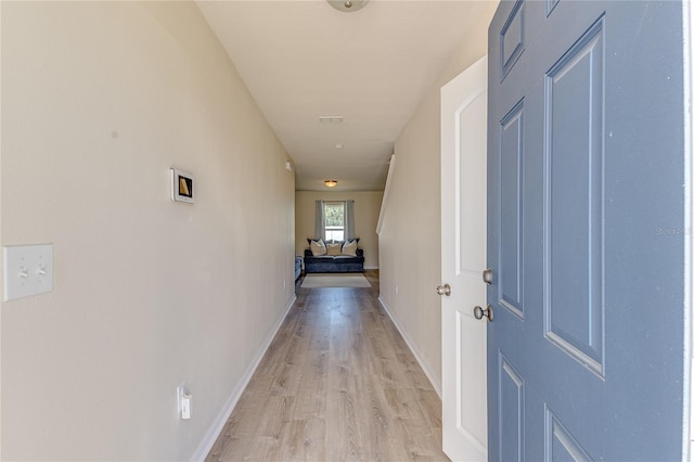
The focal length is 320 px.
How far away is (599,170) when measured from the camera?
0.56 metres

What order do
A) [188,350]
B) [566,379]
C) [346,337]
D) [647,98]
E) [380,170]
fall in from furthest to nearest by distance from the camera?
[380,170] > [346,337] > [188,350] > [566,379] > [647,98]

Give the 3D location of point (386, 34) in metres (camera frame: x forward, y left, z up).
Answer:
(1.81, -0.22, 1.10)

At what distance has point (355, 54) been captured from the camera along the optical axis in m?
2.02

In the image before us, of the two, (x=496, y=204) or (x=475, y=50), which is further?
(x=475, y=50)

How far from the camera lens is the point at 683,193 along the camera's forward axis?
1.30ft

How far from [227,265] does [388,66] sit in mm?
1689

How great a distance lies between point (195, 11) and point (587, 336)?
1956 millimetres

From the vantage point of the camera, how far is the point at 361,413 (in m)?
2.04

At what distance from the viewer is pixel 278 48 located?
1.93 metres

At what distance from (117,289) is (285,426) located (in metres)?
1.37

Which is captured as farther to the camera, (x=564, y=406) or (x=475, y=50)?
(x=475, y=50)

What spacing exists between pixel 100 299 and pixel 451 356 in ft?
4.70

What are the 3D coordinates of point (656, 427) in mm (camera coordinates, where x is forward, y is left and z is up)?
(433, -416, -264)

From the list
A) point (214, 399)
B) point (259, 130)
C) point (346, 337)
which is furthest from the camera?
point (346, 337)

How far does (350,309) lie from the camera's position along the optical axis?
4.68m

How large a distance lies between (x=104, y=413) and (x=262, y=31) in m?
1.84

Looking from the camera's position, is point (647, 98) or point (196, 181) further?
point (196, 181)

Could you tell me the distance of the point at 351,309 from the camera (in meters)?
4.68

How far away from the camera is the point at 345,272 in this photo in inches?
343

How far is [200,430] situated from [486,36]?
2442mm

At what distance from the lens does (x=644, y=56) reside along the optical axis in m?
0.45

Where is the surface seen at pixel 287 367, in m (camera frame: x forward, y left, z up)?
(2.72, 0.50, -1.15)
